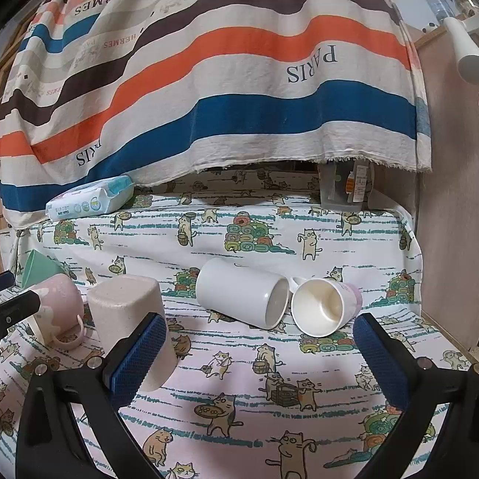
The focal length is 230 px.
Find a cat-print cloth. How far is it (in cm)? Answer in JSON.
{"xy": [279, 403], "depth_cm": 17.8}
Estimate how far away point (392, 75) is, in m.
0.231
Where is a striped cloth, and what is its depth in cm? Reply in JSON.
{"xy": [156, 92], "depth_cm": 31.6}
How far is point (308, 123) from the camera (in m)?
0.324
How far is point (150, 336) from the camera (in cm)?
9.2
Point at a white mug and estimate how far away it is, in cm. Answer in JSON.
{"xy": [255, 296], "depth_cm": 27.6}
